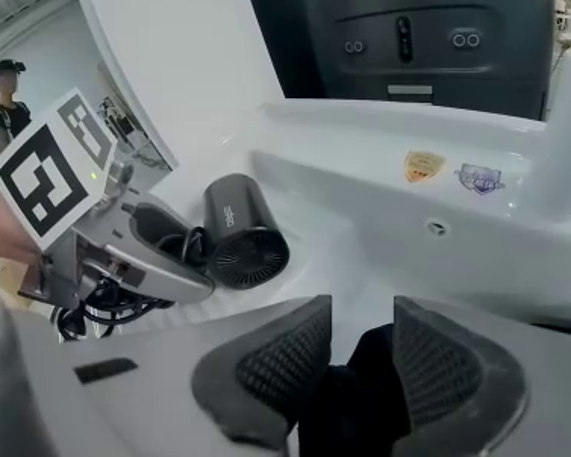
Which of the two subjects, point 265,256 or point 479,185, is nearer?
point 479,185

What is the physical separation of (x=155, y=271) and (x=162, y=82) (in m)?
0.277

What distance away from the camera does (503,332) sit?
0.052 metres

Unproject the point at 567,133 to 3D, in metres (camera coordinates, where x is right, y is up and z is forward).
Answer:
(0.155, 0.047, 0.057)

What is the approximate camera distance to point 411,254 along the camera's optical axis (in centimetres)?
21.8

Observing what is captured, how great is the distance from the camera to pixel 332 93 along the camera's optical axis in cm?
49.9

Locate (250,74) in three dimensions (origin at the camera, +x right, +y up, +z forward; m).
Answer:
(-0.077, 0.266, 0.362)

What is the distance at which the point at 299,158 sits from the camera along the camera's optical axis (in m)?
0.271

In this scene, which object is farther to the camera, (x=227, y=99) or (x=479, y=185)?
(x=227, y=99)

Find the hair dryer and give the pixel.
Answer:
(243, 233)

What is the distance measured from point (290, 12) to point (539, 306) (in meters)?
0.941

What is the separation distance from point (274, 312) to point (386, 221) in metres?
0.166

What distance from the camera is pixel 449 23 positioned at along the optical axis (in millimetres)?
213

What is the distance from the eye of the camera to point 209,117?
0.359m

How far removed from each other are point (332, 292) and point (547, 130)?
9.72 inches

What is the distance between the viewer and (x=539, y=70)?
0.552 ft

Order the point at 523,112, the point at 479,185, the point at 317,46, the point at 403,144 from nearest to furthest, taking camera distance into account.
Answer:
the point at 479,185
the point at 403,144
the point at 523,112
the point at 317,46

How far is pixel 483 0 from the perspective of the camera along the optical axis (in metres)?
0.149
